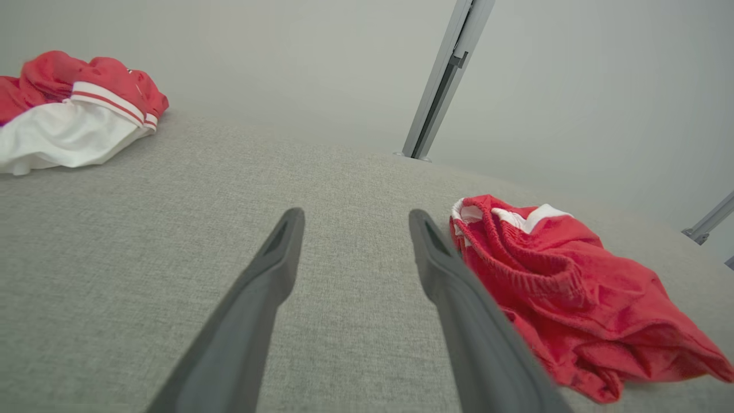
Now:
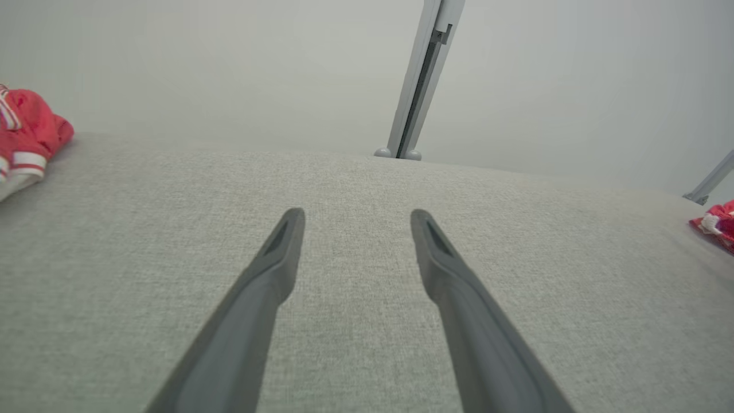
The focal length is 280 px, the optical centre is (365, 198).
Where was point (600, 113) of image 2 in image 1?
[601, 140]
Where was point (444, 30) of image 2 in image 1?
[460, 56]
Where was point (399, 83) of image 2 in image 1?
[419, 96]
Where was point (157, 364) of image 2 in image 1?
[242, 239]
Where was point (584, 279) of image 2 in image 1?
hidden
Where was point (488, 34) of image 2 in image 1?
[500, 61]
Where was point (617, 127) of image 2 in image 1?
[618, 155]
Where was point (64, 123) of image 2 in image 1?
[164, 98]
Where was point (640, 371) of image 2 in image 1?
hidden
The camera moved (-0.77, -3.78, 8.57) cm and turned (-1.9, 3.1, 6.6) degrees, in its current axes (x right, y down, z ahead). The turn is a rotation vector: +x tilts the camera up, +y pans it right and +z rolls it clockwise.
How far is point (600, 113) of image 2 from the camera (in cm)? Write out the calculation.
In image 1: (601, 140)
Lens distortion: too large to triangulate
Estimated depth ≈ 65.7 cm
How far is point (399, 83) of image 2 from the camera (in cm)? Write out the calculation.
In image 1: (419, 96)
Lens distortion: small
With the camera's turn undone = (419, 96) rotated by (1.9, -3.1, -6.6) degrees = (391, 81)
Shift in x = 391 - 399 = -8 px, too small to triangulate
Estimated depth ≈ 55.4 cm
